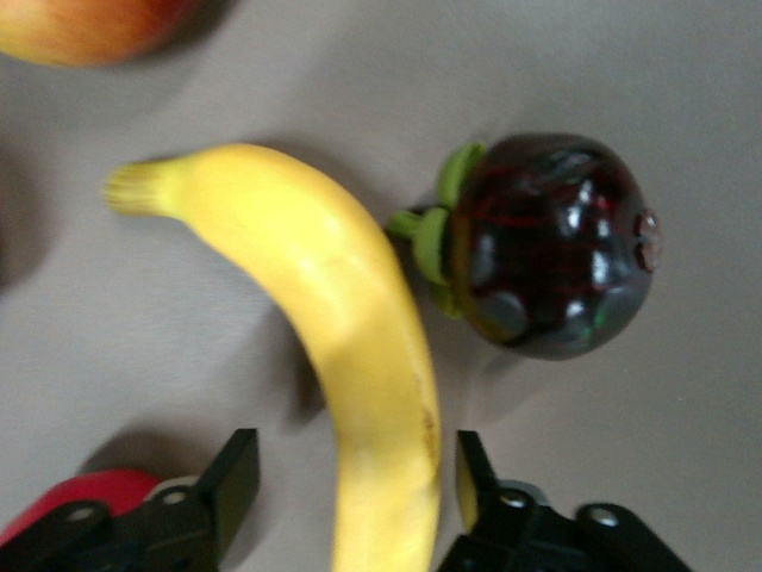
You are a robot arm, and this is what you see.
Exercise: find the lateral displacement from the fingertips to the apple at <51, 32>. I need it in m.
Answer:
My estimate is 0.073 metres to the left.
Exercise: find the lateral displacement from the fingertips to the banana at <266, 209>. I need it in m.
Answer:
My estimate is 0.023 metres to the left.
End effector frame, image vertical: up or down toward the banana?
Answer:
Up, in the image.
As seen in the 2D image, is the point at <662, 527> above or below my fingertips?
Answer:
In the 2D image, the point at <662, 527> is below the fingertips.
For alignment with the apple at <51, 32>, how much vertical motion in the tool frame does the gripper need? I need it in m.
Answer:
I'd say 0.131 metres up.
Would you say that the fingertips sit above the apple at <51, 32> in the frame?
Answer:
No.
